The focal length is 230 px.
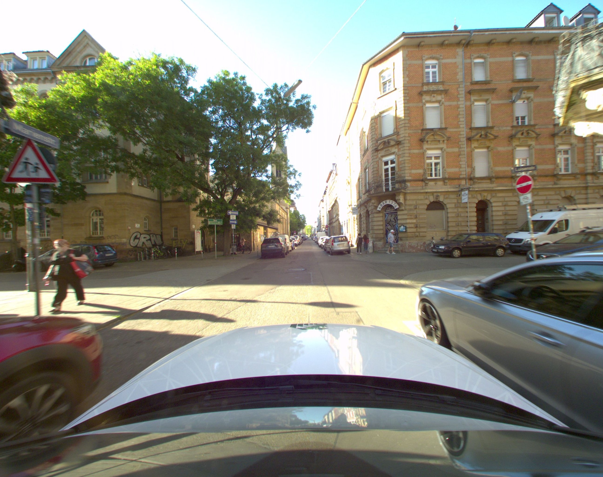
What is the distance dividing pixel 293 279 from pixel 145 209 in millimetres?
17763

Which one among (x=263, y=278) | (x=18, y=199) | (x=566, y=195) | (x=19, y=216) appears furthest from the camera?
(x=566, y=195)

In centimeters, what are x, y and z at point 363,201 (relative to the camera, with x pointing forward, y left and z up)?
(2147, -551, 336)

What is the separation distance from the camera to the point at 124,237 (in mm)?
17138

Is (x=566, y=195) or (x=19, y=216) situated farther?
(x=566, y=195)

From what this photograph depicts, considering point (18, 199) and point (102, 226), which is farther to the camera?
point (102, 226)

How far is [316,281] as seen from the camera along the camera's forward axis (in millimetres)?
7587

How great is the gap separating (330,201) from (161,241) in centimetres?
4179

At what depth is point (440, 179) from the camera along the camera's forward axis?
1663cm

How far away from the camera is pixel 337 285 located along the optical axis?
6940mm

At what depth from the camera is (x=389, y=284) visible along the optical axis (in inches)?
275

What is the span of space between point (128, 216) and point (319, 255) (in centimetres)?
1531

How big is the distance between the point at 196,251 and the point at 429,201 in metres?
20.9

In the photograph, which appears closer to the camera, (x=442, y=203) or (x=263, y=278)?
(x=263, y=278)

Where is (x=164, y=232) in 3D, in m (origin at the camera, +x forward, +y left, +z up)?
(21.20, 13.26, 0.44)

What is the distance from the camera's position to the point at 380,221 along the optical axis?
18321 millimetres

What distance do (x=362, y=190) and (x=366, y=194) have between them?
2.25m

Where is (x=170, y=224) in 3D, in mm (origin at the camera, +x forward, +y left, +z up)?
(21208, 12692, 1132)

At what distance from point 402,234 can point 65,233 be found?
2564 cm

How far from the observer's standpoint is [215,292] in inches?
257

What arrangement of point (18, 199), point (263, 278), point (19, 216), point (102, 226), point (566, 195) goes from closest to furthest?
point (263, 278) < point (18, 199) < point (19, 216) < point (566, 195) < point (102, 226)

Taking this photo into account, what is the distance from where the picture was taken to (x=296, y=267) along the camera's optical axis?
451 inches

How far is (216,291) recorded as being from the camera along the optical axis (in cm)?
652
